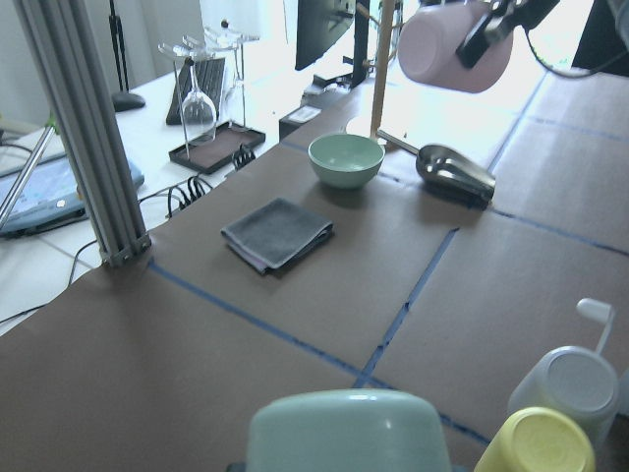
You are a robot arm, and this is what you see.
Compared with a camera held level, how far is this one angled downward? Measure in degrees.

39

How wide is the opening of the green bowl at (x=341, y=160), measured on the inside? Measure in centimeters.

13

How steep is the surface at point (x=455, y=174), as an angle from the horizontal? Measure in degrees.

10

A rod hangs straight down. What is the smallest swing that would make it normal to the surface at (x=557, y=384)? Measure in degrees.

13

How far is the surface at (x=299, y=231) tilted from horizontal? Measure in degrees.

3

